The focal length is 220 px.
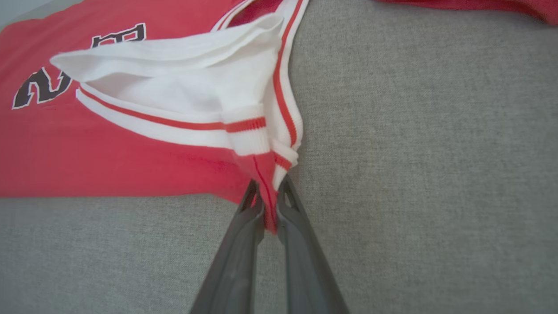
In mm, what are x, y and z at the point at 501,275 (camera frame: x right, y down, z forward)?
(94, 50, 87)

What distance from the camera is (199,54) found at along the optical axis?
0.118 metres

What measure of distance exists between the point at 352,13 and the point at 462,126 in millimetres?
92

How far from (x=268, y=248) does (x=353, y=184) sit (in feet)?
0.172

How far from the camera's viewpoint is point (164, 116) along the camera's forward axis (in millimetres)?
123

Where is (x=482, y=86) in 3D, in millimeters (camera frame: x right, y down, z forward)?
(102, -35, 106)

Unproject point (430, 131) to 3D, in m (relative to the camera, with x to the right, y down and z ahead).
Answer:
(0.074, -0.012, 0.106)

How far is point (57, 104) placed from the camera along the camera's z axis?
0.571ft

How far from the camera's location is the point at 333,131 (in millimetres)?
116

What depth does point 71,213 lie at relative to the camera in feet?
0.472

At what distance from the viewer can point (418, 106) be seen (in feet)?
0.361

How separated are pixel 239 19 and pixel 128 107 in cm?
9.3

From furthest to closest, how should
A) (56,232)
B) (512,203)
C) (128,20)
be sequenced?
1. (128,20)
2. (56,232)
3. (512,203)

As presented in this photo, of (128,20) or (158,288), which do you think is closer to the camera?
(158,288)

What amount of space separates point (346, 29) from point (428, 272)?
136 mm

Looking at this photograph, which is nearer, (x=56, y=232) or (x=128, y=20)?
(x=56, y=232)

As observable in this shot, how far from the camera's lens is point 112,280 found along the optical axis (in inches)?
4.93

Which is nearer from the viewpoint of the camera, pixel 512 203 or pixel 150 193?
pixel 512 203

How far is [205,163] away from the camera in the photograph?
12.8cm

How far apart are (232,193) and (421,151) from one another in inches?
3.88

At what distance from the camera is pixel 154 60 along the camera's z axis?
12.3cm

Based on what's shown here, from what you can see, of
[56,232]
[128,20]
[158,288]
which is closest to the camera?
[158,288]

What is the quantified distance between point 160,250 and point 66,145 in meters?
0.119
